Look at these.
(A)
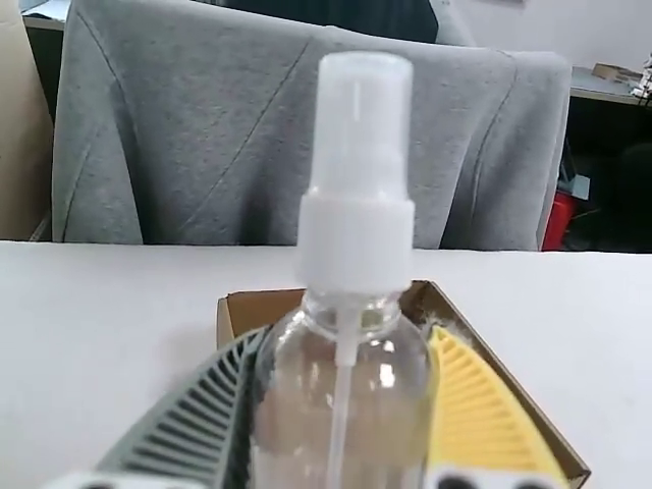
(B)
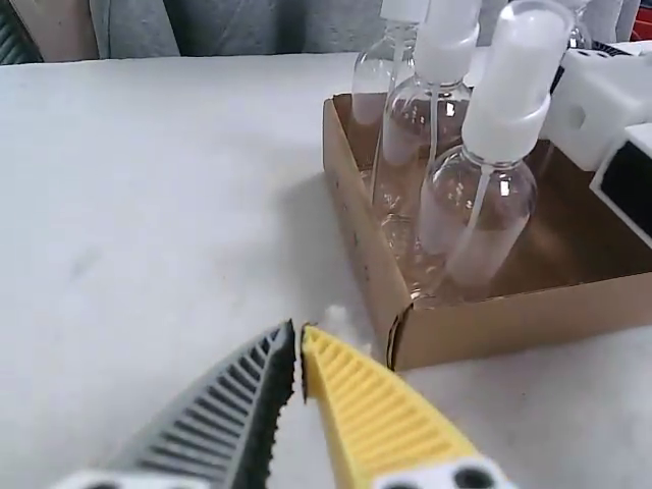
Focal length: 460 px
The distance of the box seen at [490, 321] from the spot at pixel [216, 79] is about 340 mm.
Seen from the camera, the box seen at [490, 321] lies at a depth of 201 mm.
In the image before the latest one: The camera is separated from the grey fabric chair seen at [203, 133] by 420 mm.
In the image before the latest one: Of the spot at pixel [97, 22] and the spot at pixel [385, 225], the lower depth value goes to the spot at pixel [385, 225].
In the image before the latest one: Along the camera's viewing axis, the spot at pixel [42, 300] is 359 mm out.
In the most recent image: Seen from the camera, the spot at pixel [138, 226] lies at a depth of 288 mm.
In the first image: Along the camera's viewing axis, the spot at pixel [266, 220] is 482 mm out.
